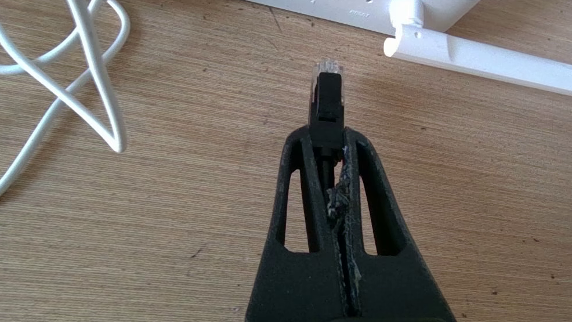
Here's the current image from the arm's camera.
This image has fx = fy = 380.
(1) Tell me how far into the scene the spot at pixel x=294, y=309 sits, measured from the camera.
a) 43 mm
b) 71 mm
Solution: b
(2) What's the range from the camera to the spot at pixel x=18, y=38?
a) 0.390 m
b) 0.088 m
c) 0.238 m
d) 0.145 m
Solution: d
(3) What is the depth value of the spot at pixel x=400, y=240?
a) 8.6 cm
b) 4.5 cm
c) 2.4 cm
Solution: a
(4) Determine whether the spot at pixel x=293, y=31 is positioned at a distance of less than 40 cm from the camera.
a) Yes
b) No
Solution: a
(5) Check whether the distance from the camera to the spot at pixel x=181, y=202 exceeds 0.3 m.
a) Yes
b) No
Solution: b
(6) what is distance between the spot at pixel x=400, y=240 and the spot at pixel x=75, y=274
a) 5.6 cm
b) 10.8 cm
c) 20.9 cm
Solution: b
